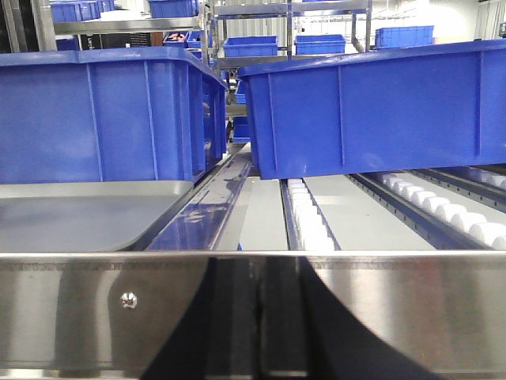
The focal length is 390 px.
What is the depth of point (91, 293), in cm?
20.4
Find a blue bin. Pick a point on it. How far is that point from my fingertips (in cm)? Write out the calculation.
Where the fingertips would meet: pixel (252, 274), depth ≈ 12.0 cm
Blue bin: pixel (415, 107), depth ≈ 57.1 cm
Forward = object depth − fingertip depth = 57.1 − 12.0 = 45.1 cm
Right of the fingertips ≈ 23.6 cm
Down from the fingertips ≈ -13.1 cm
Straight-line distance = √(forward² + right² + down²) = √(45.1² + 23.6² + (-13.1)²) = 52.6 cm
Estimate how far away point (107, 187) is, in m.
0.449
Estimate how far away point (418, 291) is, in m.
0.199
